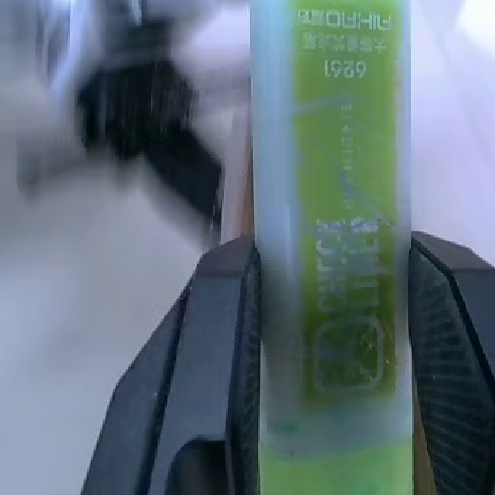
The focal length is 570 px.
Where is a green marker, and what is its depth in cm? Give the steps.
Location: (331, 25)
Edges: (260, 252), (407, 251)
Span in pixels = √((407 − 260)² + (252 − 251)²) = 147 px
Actual span ≈ 2.4 cm
Distance = focal length × actual span ÷ span in pixels = 570 × 2.4 ÷ 147 = 9.3 cm
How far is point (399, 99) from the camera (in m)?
0.094
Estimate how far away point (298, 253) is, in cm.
8.9
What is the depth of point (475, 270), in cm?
7.9
